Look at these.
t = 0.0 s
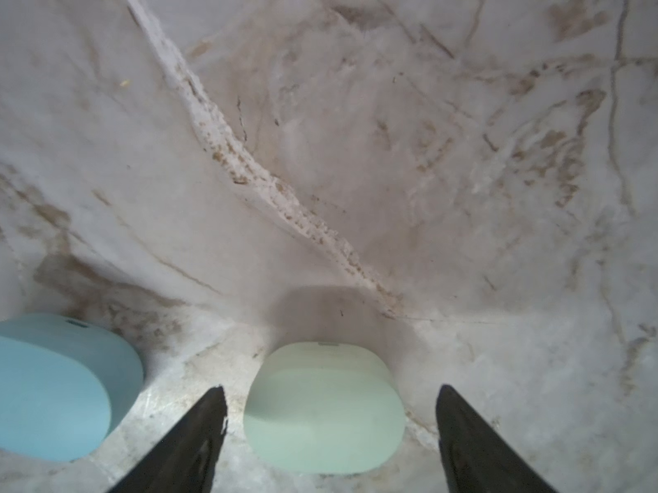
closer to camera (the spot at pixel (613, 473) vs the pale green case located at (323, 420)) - the pale green case located at (323, 420)
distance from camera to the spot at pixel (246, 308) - 11.8 centimeters
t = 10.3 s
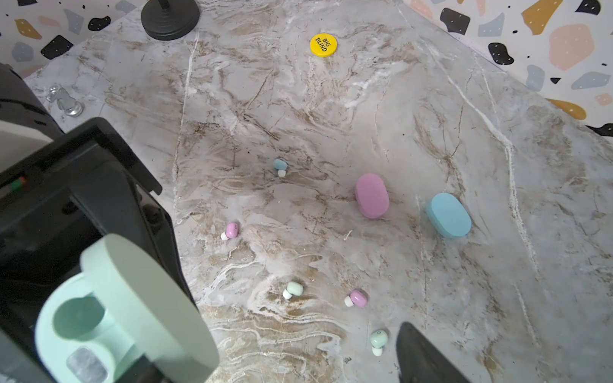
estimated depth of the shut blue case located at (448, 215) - 35.5 centimeters
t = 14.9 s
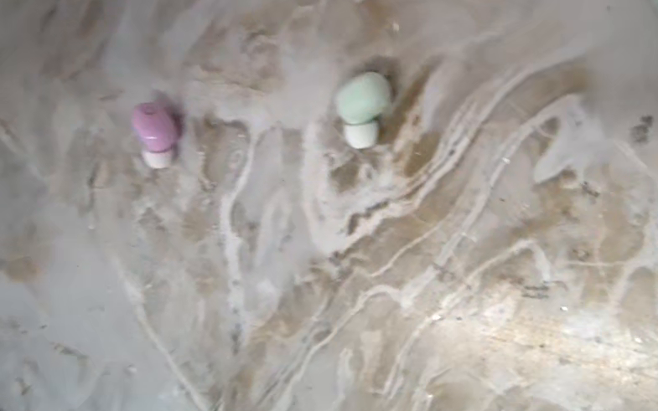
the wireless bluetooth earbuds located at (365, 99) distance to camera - 20.9 centimeters
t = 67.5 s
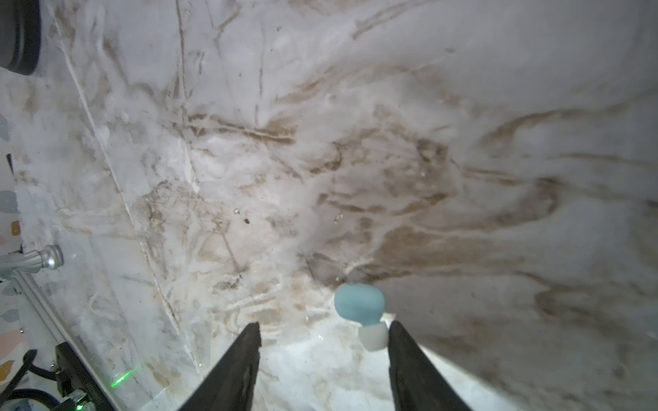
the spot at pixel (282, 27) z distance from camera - 10.4 centimeters
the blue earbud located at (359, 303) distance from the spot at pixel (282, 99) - 9.4 centimeters
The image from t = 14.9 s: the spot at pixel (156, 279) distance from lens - 32.2 centimeters
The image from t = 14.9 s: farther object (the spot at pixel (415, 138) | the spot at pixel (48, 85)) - the spot at pixel (48, 85)
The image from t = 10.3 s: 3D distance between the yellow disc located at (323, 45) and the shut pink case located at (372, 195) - 29.3 centimeters
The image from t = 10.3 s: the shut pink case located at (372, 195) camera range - 36.3 centimeters
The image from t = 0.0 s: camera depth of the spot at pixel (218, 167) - 10.9 centimeters
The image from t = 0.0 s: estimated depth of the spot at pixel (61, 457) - 10.1 centimeters
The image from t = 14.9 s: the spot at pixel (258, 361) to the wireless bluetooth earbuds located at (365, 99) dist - 13.6 centimeters
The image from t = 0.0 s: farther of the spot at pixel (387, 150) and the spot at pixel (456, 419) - the spot at pixel (387, 150)
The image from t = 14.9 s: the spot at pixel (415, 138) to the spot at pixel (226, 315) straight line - 13.5 centimeters
